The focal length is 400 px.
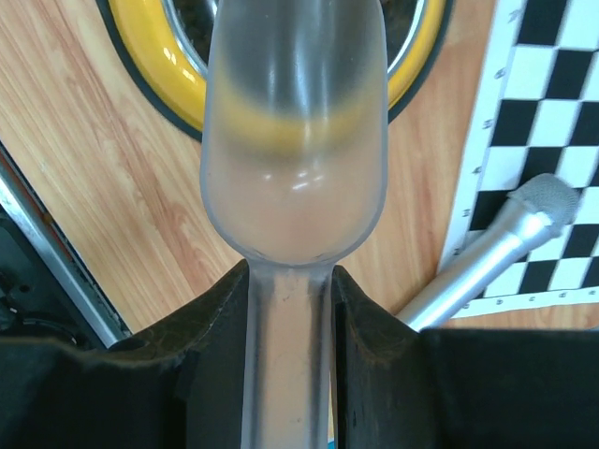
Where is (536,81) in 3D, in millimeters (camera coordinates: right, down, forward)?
(179, -108, 297)

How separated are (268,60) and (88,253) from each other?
22.3 centimetres

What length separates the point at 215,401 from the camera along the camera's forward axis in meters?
0.09

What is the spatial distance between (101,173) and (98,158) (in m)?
0.01

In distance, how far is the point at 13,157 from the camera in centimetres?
24.7

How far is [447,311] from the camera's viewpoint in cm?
33.4

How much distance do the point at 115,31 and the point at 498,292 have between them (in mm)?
378

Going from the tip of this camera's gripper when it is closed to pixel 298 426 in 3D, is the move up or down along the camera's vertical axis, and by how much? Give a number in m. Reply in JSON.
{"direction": "down", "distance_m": 0.047}

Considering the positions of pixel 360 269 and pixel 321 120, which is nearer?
pixel 321 120

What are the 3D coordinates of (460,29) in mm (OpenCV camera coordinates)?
(110, -133, 269)

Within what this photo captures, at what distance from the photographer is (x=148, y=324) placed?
1.044 feet

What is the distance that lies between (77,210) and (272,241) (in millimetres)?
198

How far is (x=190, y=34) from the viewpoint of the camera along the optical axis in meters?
0.20

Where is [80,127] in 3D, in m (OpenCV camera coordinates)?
(-0.135, -0.060, 0.249)

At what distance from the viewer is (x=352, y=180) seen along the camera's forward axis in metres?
0.13

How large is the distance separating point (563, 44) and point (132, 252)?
35.0cm

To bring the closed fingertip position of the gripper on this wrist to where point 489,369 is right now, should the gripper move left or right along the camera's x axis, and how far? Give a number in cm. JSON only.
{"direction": "right", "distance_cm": 1.8}

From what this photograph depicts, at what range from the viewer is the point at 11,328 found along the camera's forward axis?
0.28 metres

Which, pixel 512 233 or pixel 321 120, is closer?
pixel 321 120

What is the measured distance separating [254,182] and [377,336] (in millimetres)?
68

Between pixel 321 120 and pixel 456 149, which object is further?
pixel 456 149

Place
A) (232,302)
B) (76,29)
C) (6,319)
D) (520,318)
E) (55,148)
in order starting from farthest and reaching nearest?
(520,318), (6,319), (55,148), (76,29), (232,302)

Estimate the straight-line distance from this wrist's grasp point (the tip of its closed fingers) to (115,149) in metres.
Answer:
0.17

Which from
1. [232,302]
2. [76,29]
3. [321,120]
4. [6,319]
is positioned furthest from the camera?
[6,319]

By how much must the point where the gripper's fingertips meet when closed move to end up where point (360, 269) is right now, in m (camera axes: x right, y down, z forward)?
(0.055, 0.021, 0.189)

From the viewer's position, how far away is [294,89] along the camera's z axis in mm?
124

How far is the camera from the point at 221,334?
0.09 m
